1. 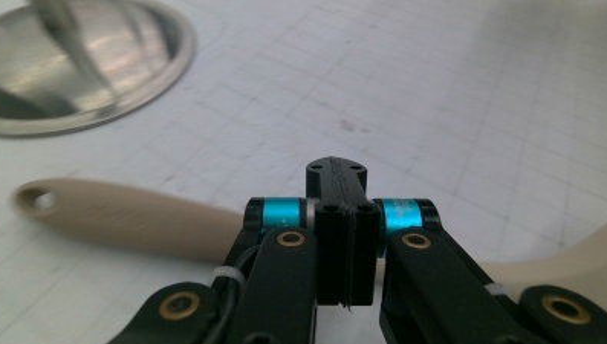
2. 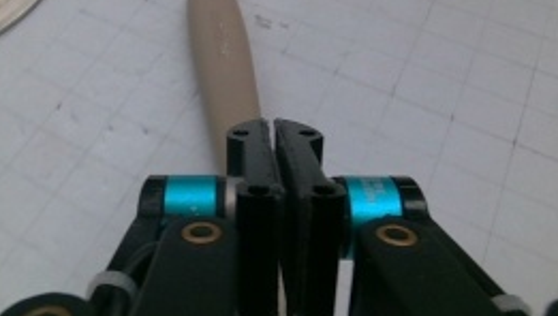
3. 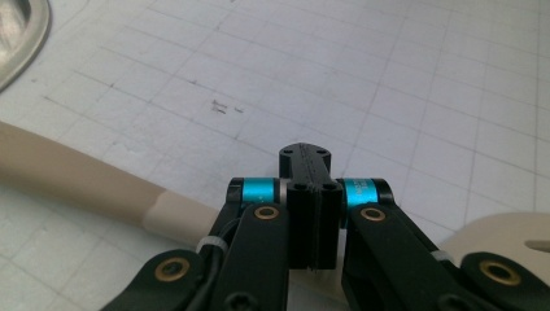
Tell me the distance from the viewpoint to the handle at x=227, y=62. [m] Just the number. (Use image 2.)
0.184
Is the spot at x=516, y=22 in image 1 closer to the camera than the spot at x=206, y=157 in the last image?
nope
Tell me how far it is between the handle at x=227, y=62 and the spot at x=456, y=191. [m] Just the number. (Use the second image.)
0.098
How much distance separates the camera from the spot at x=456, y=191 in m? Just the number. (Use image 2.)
0.177
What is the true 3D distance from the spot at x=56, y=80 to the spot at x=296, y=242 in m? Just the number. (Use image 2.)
0.154
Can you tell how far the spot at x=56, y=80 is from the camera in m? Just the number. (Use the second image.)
0.187
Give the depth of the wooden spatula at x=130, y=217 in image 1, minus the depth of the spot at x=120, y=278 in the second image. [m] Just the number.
0.051
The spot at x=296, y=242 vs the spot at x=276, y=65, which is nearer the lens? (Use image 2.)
spot at x=296, y=242
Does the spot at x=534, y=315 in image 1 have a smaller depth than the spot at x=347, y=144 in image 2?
yep
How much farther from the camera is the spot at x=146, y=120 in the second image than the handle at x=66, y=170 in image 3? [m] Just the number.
0.086
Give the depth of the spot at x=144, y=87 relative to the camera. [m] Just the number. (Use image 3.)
0.139
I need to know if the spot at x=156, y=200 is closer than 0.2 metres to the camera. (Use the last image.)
yep
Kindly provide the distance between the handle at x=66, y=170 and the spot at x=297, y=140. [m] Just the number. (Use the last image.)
0.087
